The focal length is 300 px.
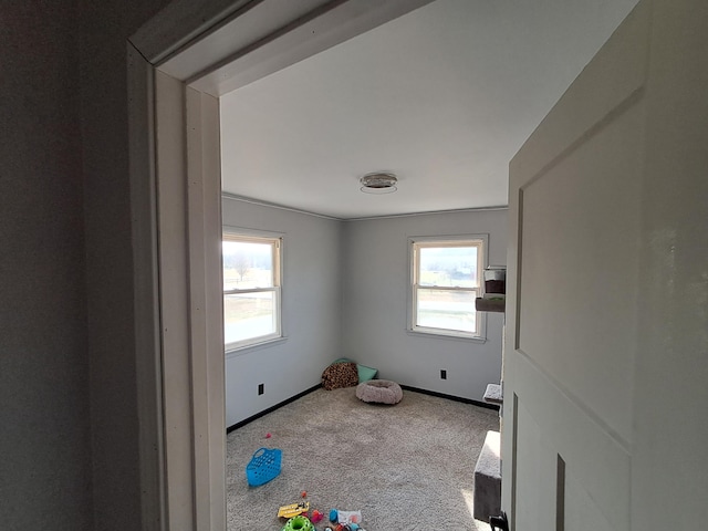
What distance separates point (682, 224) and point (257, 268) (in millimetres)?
3444

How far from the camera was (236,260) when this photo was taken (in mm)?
3178

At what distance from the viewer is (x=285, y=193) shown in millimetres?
2848

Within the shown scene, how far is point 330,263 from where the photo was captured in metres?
4.41

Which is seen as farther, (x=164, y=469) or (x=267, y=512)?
(x=267, y=512)

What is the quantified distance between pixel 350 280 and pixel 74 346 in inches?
158

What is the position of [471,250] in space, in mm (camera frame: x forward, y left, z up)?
(3781, -1483, 188)

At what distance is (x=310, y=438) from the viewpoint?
2982 millimetres

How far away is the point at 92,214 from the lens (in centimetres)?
62

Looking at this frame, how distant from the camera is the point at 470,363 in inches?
147

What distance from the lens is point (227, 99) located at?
1.18 m

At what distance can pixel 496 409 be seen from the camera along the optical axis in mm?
3580

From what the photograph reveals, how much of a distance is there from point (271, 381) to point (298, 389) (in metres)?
0.50

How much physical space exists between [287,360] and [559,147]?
3.63m

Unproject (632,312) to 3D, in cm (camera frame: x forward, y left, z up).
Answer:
(40, -37, -6)

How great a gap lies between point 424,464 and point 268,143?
2.80 meters

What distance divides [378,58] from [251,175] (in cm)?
158

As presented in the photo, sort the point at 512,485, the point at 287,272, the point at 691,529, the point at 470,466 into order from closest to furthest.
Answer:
the point at 691,529
the point at 512,485
the point at 470,466
the point at 287,272

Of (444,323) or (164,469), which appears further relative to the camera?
(444,323)

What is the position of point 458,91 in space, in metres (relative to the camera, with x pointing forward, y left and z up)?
(1.14, -0.40, 0.66)

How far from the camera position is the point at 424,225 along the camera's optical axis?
3.98 meters

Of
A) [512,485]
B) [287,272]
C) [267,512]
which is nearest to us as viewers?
[512,485]

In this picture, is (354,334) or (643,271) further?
(354,334)
